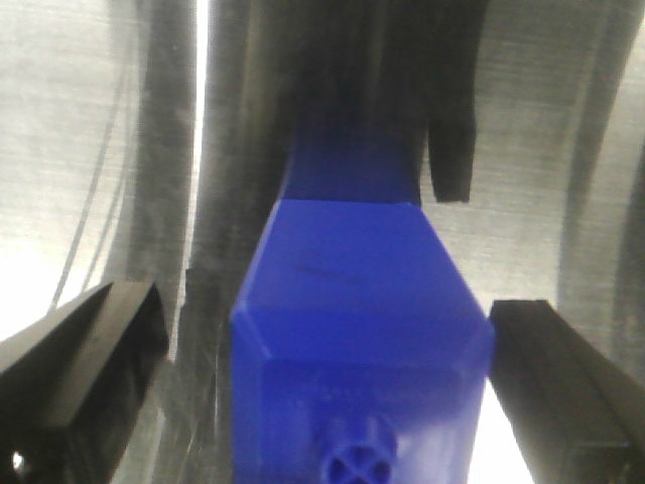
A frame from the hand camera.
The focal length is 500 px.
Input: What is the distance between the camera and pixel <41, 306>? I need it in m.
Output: About 0.162 metres from the camera.
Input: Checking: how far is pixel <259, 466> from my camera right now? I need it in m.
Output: It's 0.087 metres away.
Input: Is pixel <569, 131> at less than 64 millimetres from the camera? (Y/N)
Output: N
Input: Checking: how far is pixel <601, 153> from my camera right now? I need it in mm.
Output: 140 millimetres or so.
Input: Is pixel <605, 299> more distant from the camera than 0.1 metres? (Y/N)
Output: Y
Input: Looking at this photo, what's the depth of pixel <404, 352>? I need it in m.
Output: Approximately 0.082 metres.
